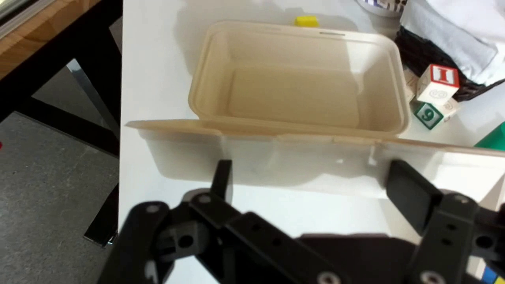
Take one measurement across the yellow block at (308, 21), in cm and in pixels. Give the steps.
Actual span ≈ 3.1 cm
Endpoints: (294, 21), (317, 21)
Apparent span = 317 - 294 = 23 px
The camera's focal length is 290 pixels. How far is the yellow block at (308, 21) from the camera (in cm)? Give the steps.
Depth = focal length × actual span / apparent span = 290 × 3.1 / 23 = 39.1 cm
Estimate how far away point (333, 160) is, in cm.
15.6
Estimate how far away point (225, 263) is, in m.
0.098
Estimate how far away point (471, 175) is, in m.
0.152
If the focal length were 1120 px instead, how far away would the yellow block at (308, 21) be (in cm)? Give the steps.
Depth = focal length × actual span / apparent span = 1120 × 3.1 / 23 = 151.0 cm
